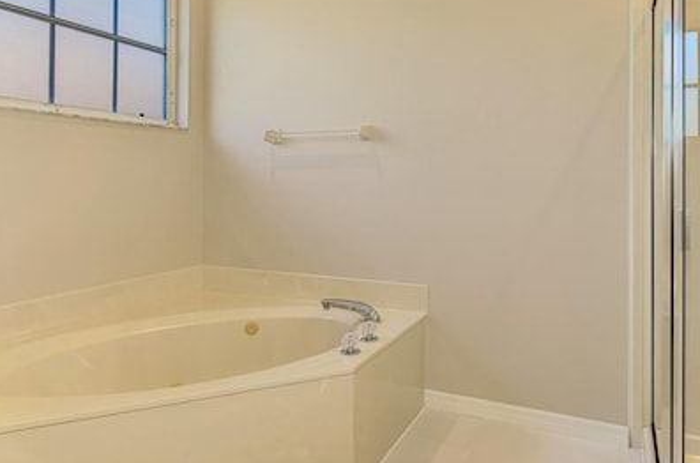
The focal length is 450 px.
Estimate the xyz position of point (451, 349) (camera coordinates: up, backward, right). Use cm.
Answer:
(-52, -206, 48)

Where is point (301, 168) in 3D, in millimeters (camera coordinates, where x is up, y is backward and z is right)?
(333, -2334, -232)

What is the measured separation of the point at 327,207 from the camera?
2.28m

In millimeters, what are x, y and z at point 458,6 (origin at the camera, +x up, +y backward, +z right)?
(1007, -1840, 486)

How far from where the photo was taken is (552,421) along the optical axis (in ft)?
6.12

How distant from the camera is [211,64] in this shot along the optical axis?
99.6 inches

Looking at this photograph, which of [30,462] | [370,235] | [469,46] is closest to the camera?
[30,462]

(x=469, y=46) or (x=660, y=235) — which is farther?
(x=469, y=46)

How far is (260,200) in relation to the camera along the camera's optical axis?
2.48m

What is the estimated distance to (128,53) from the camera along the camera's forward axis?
91.8 inches

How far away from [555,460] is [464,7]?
6.12 feet

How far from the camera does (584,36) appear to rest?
5.28 ft

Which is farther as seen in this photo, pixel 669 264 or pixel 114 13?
pixel 114 13

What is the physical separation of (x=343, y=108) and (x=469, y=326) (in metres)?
1.18

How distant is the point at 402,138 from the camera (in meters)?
2.04

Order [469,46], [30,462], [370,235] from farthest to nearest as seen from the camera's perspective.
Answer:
[370,235]
[469,46]
[30,462]

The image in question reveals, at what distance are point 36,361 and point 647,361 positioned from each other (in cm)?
219

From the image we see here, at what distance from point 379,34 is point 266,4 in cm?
69

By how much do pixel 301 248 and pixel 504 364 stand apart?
1132 mm

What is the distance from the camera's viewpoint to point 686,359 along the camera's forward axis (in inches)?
57.6

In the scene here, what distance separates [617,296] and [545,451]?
2.17 ft

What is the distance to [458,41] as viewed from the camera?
186 centimetres

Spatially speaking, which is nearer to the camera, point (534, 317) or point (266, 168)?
point (534, 317)
